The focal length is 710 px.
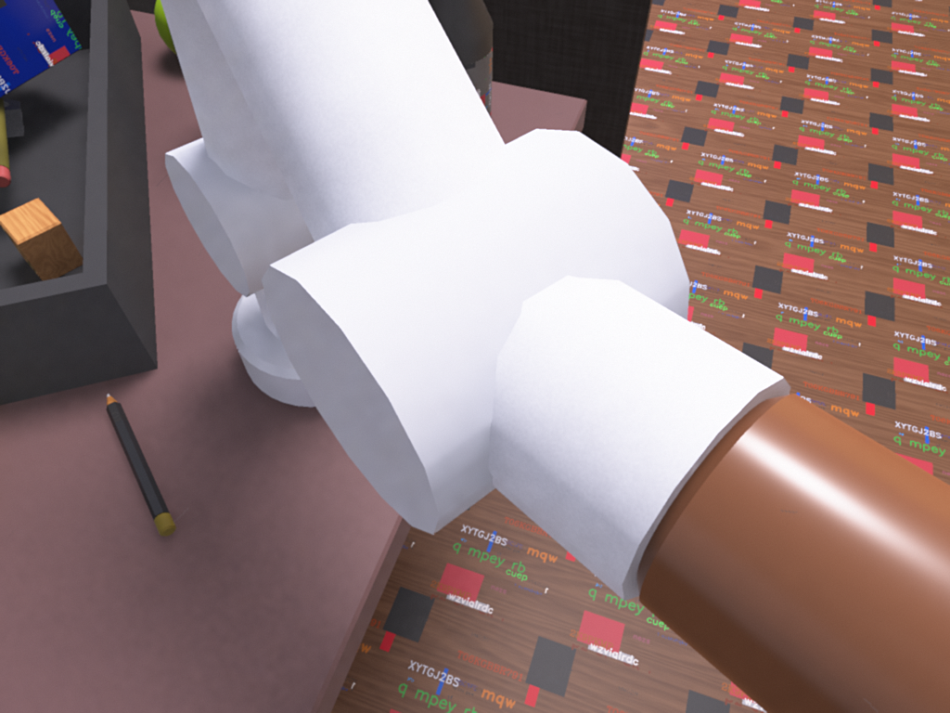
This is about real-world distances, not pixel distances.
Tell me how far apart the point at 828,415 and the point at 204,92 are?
0.240 meters

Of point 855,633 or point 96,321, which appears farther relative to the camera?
point 96,321

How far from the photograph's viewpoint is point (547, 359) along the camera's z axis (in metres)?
0.140

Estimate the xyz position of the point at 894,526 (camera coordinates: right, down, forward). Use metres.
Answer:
(0.065, 0.027, 0.111)

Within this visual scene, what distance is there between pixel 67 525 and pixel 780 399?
14.46 inches

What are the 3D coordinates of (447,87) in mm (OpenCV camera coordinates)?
(-7, -64, 169)

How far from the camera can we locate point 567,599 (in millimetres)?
966

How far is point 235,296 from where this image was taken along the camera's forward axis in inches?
18.31

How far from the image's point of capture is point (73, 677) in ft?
1.063

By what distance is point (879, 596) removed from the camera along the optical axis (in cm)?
10.6

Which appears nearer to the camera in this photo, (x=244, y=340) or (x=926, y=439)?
(x=244, y=340)

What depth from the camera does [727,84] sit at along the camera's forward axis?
171.6 cm

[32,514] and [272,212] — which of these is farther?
[32,514]

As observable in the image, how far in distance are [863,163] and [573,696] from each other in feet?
4.197

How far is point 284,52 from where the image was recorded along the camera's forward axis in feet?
0.543

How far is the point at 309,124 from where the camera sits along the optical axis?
165 mm

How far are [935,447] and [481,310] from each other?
1.214 metres
